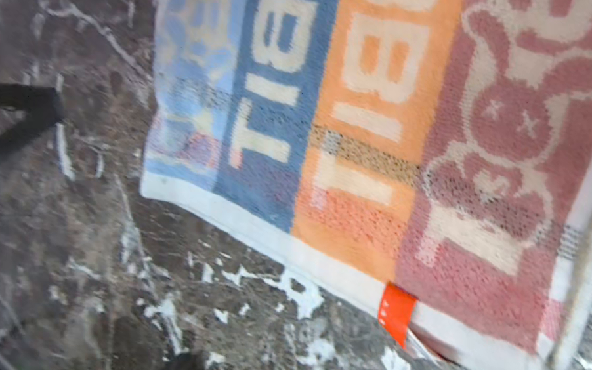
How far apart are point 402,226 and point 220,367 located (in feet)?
0.513

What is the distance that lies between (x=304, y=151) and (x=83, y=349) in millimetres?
261

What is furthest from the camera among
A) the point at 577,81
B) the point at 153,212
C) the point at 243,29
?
the point at 153,212

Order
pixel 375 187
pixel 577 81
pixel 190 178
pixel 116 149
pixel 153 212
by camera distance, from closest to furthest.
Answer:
pixel 577 81
pixel 375 187
pixel 190 178
pixel 153 212
pixel 116 149

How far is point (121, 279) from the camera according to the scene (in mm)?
356

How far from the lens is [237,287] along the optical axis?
0.277 meters

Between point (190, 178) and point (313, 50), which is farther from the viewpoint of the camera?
point (190, 178)

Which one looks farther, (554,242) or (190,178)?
(190,178)

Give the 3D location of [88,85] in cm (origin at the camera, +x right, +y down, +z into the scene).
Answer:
(-14.4, -7.0, 36.7)

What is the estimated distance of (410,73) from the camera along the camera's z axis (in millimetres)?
179

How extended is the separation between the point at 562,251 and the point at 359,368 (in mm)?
117

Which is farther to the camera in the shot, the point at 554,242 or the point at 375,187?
the point at 375,187

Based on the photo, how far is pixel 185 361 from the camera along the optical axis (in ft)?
0.347

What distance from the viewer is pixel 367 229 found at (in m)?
0.202

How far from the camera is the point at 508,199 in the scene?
0.504ft

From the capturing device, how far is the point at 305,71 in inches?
8.59

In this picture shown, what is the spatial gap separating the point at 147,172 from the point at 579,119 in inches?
10.43

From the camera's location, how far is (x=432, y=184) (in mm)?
177

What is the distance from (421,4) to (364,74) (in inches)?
1.53

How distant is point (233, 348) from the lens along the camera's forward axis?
283 millimetres

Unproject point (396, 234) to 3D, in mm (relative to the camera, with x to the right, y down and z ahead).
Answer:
(44, 20, 191)

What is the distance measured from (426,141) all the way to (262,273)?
12.6 cm

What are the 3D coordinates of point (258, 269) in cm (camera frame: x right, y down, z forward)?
(-1.7, 4.3, 26.6)
